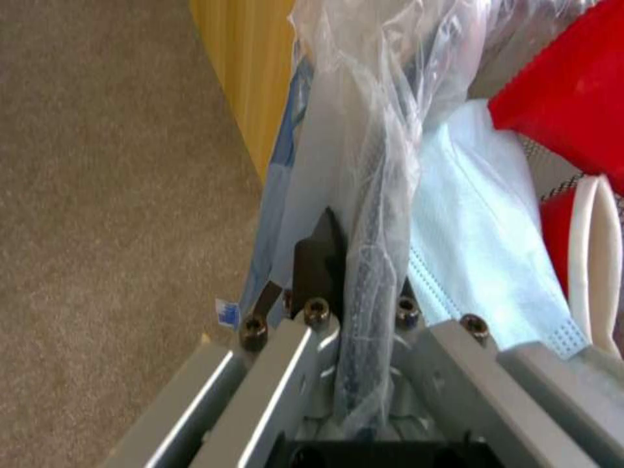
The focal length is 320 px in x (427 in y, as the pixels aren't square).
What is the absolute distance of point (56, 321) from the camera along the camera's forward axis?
0.384 m

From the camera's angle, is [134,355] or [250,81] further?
[250,81]

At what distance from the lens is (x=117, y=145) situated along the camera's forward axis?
1.596ft

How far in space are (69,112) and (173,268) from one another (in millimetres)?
257

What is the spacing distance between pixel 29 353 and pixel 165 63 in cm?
39.6

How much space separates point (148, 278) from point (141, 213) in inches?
3.07

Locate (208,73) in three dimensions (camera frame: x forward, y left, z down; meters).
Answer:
(0.584, 0.189, -0.226)

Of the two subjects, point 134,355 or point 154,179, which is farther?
point 154,179

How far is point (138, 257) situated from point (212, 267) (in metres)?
0.100

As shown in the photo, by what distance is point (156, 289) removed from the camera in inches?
16.77

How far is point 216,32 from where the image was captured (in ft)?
1.736

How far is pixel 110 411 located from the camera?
1.204 feet

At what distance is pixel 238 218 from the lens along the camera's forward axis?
0.493m

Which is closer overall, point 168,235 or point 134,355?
point 134,355

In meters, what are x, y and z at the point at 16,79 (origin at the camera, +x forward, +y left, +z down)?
(0.485, 0.453, -0.182)

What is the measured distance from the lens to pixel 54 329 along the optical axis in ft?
1.249

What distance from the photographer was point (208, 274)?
1.478ft

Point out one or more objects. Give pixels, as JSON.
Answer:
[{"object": "mask", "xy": [476, 247]}]
